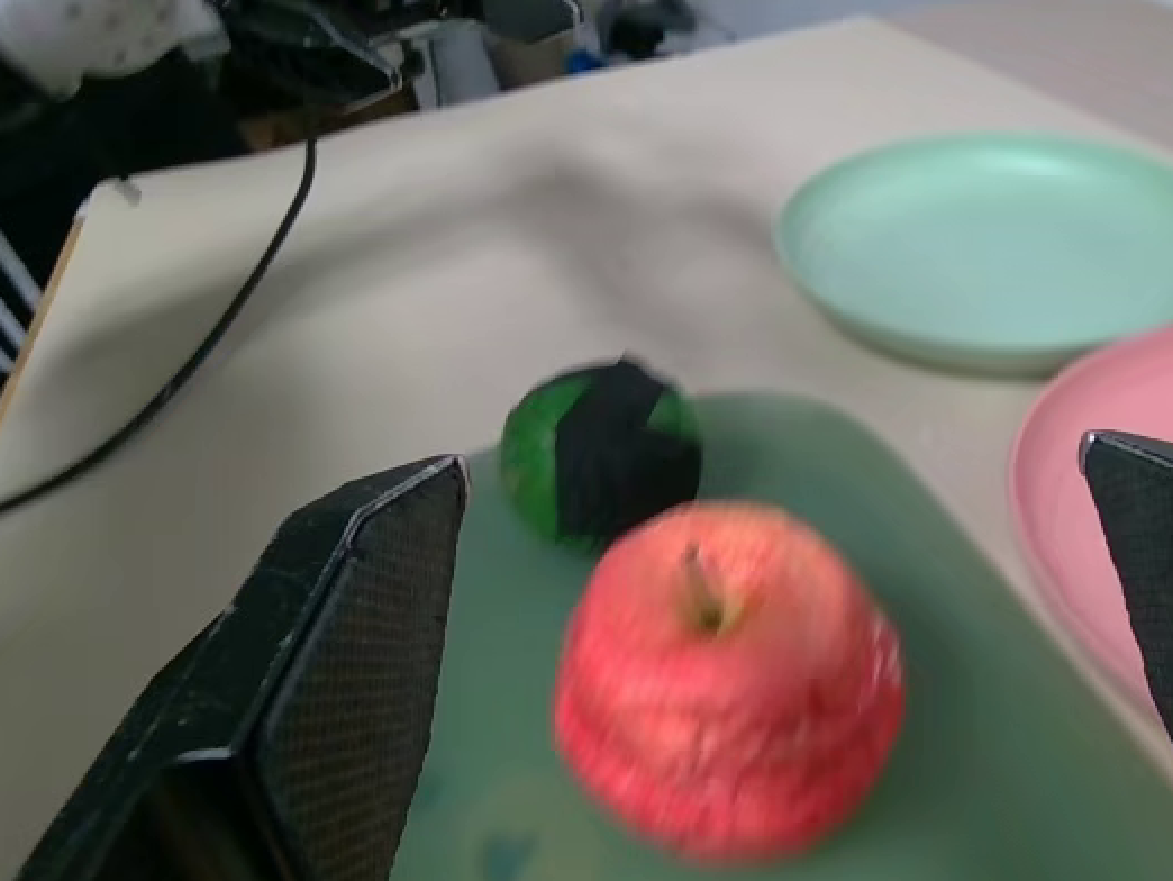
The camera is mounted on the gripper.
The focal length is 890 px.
Jaw opening for the apple?
Answer: Somewhere near 2.9 inches.
Let me know the depth of the apple.
Answer: Somewhere near 7.0 inches.
